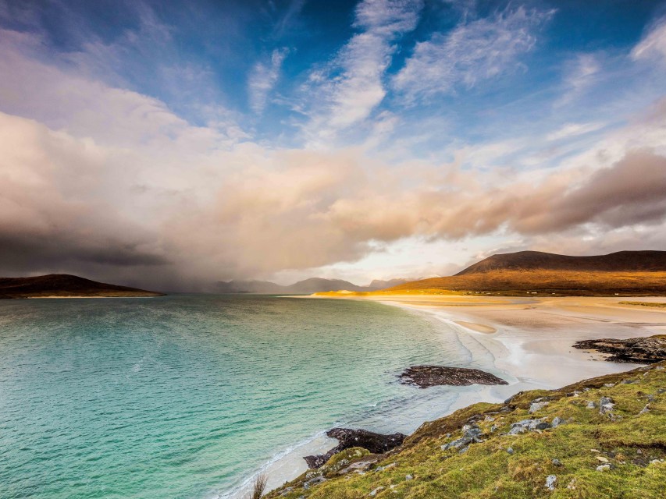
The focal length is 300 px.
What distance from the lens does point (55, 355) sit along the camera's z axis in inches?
1520

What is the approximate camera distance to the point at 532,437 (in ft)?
34.8

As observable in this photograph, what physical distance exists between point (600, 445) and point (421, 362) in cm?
2804

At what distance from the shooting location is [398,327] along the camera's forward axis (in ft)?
224

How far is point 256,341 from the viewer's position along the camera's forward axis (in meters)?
49.9

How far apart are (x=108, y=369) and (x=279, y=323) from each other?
45.5 m

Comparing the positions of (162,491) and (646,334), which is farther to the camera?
(646,334)

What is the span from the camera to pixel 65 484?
46.5 ft

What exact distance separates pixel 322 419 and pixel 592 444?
15784 mm

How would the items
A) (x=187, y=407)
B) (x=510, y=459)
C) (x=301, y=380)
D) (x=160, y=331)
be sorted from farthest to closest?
(x=160, y=331)
(x=301, y=380)
(x=187, y=407)
(x=510, y=459)

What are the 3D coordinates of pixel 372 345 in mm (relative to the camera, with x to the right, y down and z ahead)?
(6133, 15690, 47902)

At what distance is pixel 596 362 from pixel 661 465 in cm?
3271

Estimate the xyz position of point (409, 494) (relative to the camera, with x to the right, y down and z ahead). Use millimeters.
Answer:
(2106, 6966, 8419)

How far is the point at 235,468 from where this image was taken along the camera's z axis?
612 inches

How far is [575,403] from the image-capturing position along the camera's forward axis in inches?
555

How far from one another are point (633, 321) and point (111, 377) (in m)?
95.1

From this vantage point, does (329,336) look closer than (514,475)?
No

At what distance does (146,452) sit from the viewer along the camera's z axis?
1680 centimetres

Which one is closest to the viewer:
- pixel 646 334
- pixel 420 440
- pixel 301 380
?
pixel 420 440

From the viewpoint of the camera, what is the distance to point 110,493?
13677 mm

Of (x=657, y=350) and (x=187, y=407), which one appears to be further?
(x=657, y=350)

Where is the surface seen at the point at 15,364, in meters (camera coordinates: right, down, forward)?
(-38.92, 14.29, 33.96)

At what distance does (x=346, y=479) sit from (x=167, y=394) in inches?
849
